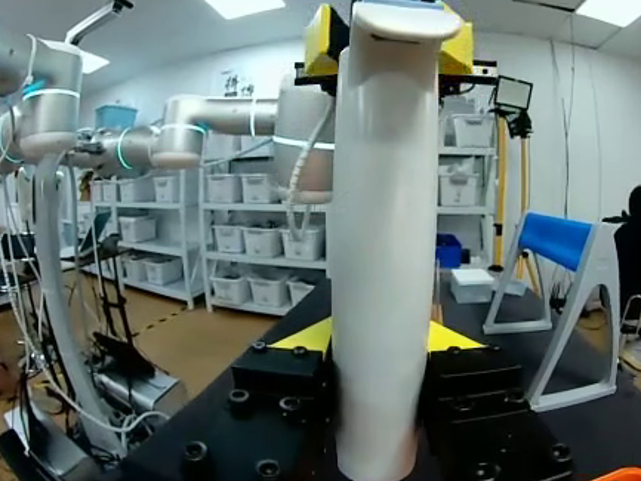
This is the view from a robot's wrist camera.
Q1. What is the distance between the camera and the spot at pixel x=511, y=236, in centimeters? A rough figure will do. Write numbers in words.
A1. Two hundred thirty centimetres

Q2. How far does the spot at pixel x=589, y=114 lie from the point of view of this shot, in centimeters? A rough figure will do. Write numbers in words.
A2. One hundred ninety-four centimetres

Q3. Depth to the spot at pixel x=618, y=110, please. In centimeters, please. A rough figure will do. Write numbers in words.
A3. One hundred eighty-one centimetres

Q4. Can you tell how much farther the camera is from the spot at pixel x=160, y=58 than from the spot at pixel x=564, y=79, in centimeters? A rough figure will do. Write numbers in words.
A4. Ninety-nine centimetres

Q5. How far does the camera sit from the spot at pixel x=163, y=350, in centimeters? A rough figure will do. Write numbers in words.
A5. One hundred ninety-four centimetres

